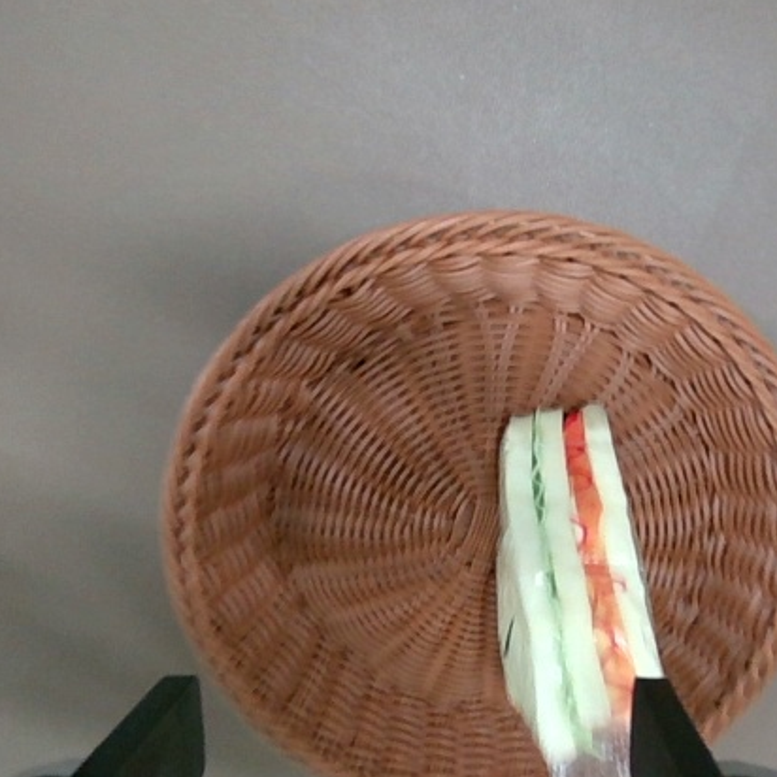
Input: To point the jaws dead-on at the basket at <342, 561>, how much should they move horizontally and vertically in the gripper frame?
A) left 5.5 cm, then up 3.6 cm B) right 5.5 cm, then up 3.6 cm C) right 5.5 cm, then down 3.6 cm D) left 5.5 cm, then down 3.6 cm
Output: D
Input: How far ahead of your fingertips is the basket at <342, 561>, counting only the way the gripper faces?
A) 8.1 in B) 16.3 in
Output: A
